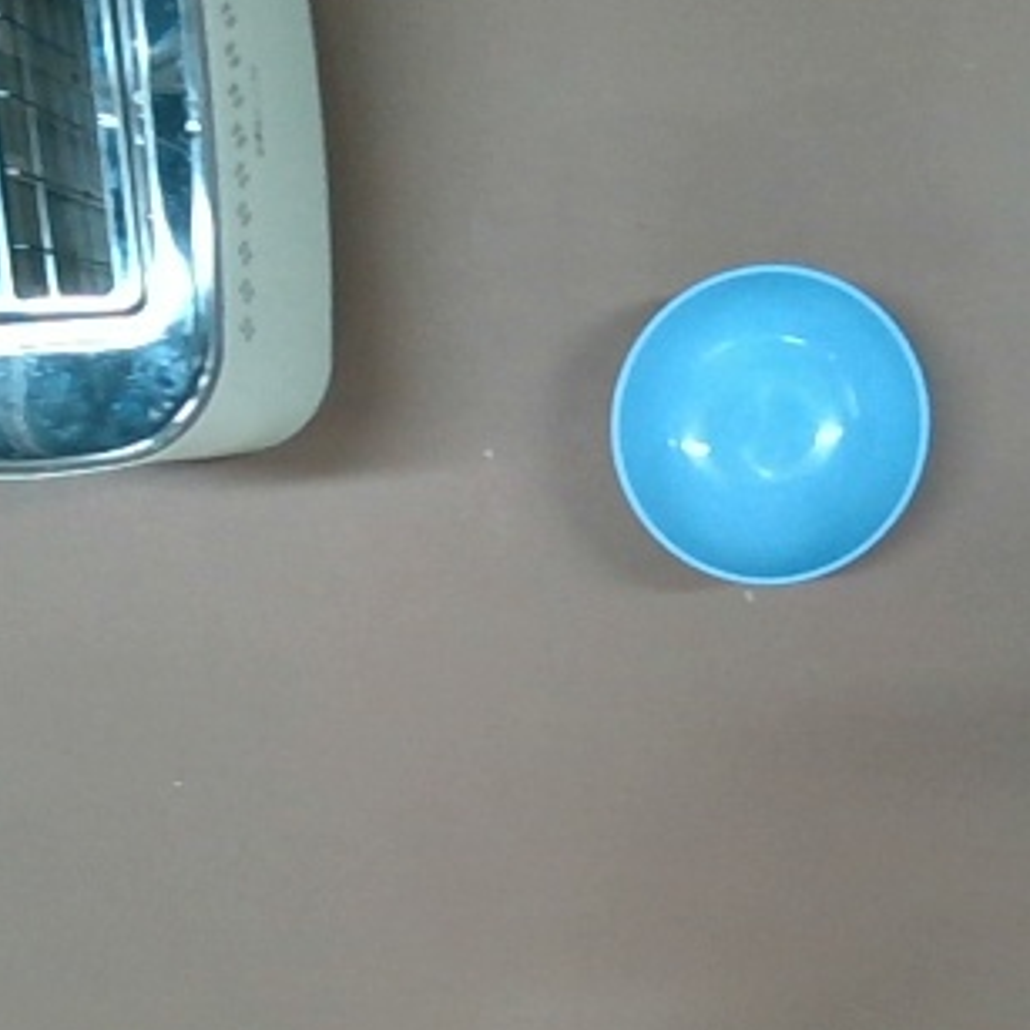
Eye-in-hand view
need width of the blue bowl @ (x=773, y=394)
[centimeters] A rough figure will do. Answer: 14 centimeters
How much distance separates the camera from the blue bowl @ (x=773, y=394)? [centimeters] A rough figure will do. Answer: 60 centimeters
